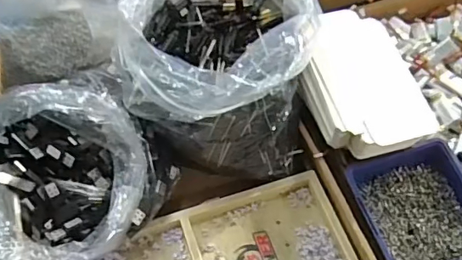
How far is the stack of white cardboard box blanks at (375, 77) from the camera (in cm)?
53.5
